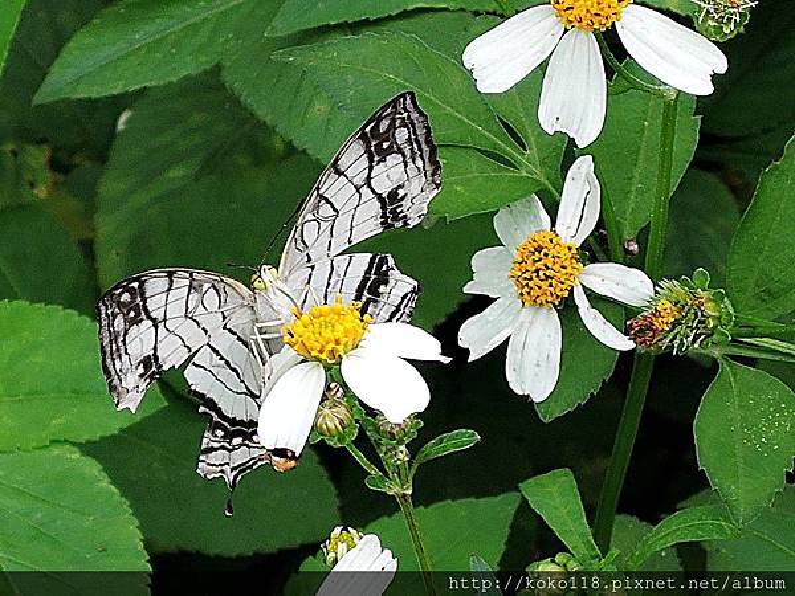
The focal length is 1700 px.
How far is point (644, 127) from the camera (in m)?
0.23
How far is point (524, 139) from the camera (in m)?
0.23
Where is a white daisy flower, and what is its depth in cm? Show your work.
Position in the image: (546, 285)
Edges: (509, 383), (591, 158)
Apparent span = √((591 - 509)² + (383 - 158)²) = 239 px
Real span ≈ 3.1 cm
Distance = focal length × real span / apparent span = 1700 × 3.1 / 239 = 22.1 cm
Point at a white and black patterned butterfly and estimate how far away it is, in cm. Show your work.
Position in the image: (260, 310)
Edges: (133, 411), (432, 143)
Apparent span = √((432 - 133)² + (411 - 143)²) = 402 px
Real span ≈ 4.9 cm
Distance = focal length × real span / apparent span = 1700 × 4.9 / 402 = 20.7 cm
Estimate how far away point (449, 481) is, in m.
0.29
